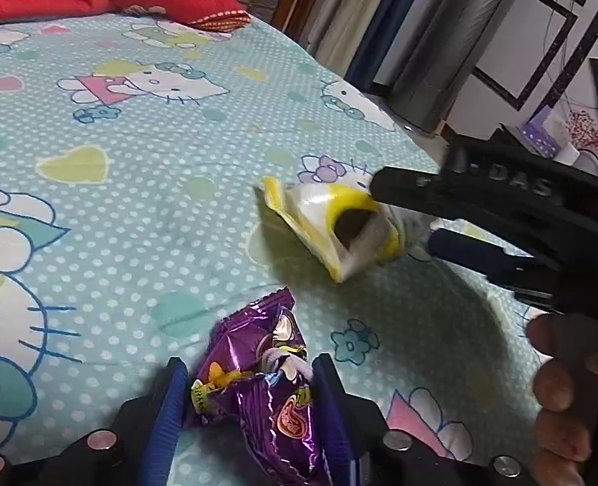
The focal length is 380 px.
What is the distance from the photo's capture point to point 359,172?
269 millimetres

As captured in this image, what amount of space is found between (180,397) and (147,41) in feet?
1.103

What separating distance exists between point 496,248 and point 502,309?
0.196 feet

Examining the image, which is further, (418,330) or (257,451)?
(418,330)

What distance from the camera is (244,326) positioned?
12.1cm

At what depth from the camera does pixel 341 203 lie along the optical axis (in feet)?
0.588

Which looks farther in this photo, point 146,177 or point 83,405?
point 146,177

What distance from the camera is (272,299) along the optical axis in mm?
132

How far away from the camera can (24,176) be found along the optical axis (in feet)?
0.457

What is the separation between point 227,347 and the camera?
114 mm

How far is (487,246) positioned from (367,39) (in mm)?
2002

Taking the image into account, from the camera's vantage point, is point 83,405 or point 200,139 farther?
point 200,139

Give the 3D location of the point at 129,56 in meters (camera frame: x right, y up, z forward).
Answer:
(-0.136, 0.163, 0.271)

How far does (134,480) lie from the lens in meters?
0.060

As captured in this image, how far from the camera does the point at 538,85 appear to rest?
6.127ft

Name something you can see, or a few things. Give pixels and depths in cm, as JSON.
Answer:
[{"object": "yellow wrapper", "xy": [326, 222], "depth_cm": 17.1}, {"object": "Hello Kitty bed sheet", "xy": [0, 185], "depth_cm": 12.9}, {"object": "silver column", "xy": [455, 13], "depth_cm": 180.7}, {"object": "crumpled purple wrapper", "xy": [276, 406], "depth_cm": 9.6}]

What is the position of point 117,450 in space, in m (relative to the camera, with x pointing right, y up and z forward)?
(-0.038, -0.044, 0.065)

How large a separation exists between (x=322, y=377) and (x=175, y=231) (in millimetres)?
91
